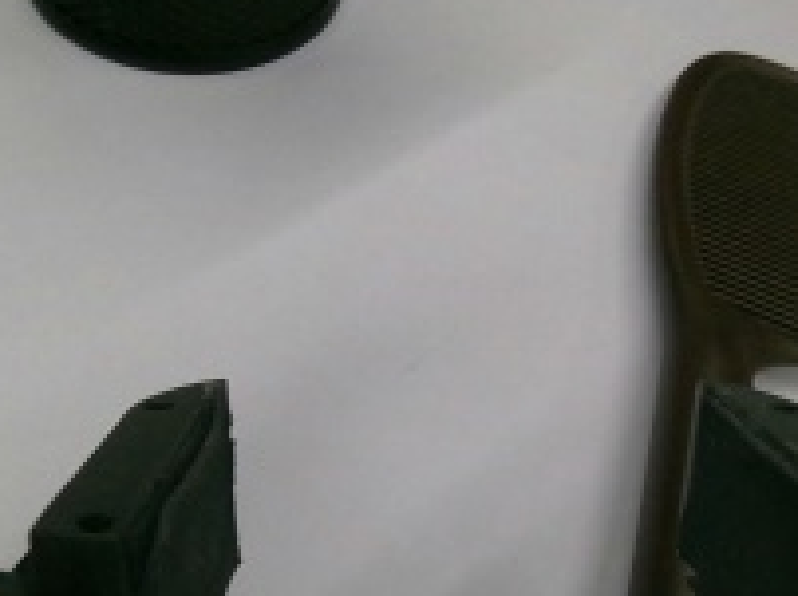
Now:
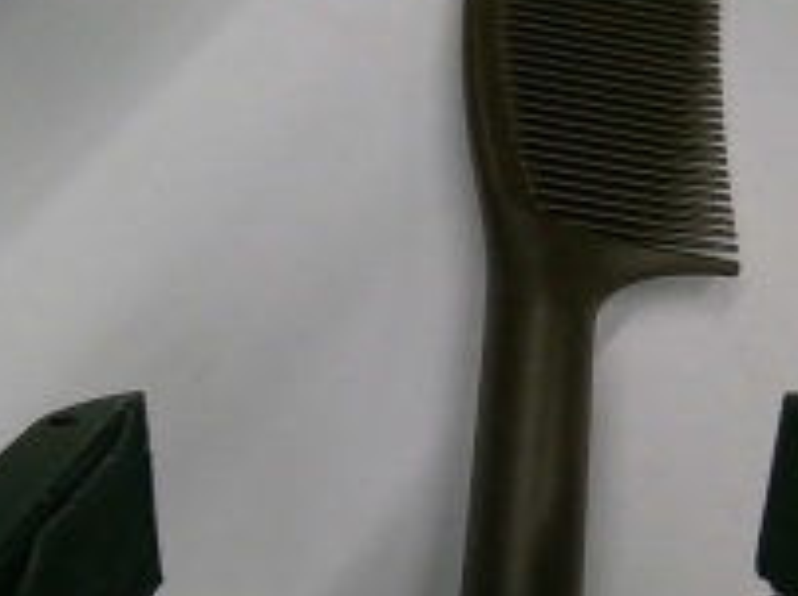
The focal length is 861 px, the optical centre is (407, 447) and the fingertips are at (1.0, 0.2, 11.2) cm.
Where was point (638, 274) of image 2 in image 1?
[781, 358]
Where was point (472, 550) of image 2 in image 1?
[644, 540]
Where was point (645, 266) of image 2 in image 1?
[787, 353]
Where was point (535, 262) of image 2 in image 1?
[705, 328]
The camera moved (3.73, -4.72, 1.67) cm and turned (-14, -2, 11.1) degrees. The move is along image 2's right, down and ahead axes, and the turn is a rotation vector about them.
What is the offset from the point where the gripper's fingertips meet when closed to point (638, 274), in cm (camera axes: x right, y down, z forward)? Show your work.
Same point in image 1: (781, 358)
Lens distortion: small
Without the rotation = (781, 358) rotated by (14, 2, -11.1) degrees = (797, 51)
Disparity in y = 51 − 274 = -223 px
Pixels from centre = 51 − 447 = -396 px
Depth = (focal length × move down − pixels from centre × move ahead) ÷ disparity = (861 × (-4.72) − (-396) × 1.67) ÷ (-223) = (-4063.92 − (-661.32)) ÷ (-223) = -3402.6 ÷ (-223) = 15.3 cm
Right of the camera = (x − centre x) × depth ÷ focal length = (638 − 407) × 15.3 ÷ 861 = 4.1 cm
Down from the camera = (y − centre y) × depth ÷ focal length = (274 − 447) × 15.3 ÷ 861 = -3.1 cm
From the fingertips = (right, down, depth) − fingertips = (4.1, -3.1, 15.3) − (1.0, 0.2, 11.2) = (3.1, -3.3, 4.1) cm
Between the fingers? no
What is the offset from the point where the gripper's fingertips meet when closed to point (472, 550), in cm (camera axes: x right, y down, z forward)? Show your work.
Same point in image 1: (644, 540)
Lens distortion: small
Without the rotation = (644, 540) rotated by (14, 2, -11.1) degrees = (672, 278)
Disparity in y = 278 − 550 = -272 px
Pixels from centre = 278 − 447 = -169 px
Depth = (focal length × move down − pixels from centre × move ahead) ÷ disparity = (861 × (-4.72) − (-169) × 1.67) ÷ (-272) = (-4063.92 − (-282.23)) ÷ (-272) = -3781.69 ÷ (-272) = 13.9 cm
Right of the camera = (x − centre x) × depth ÷ focal length = (472 − 407) × 13.9 ÷ 861 = 1.0 cm
Down from the camera = (y − centre y) × depth ÷ focal length = (550 − 447) × 13.9 ÷ 861 = 1.7 cm
From the fingertips = (right, down, depth) − fingertips = (1.0, 1.7, 13.9) − (1.0, 0.2, 11.2) = (0.0, 1.5, 2.7) cm
Between the fingers? no
